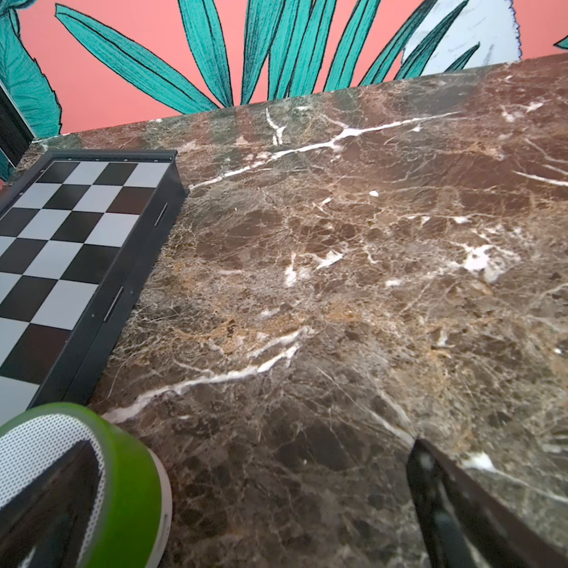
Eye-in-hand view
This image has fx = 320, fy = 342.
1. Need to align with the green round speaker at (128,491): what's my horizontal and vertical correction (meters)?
left 0.037, then down 0.012
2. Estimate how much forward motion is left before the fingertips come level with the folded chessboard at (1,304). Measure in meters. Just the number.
0.095
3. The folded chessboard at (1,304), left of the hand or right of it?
left
